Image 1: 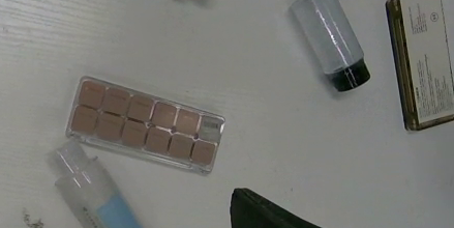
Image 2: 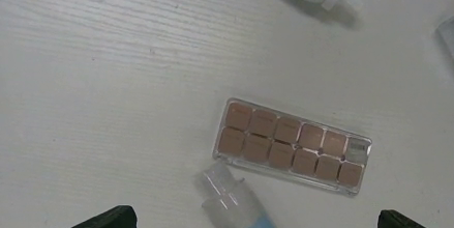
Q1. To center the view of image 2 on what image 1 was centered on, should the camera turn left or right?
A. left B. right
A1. B. right

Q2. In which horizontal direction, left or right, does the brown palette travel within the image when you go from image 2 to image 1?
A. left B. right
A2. A. left

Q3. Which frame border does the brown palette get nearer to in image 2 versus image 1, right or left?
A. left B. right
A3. B. right

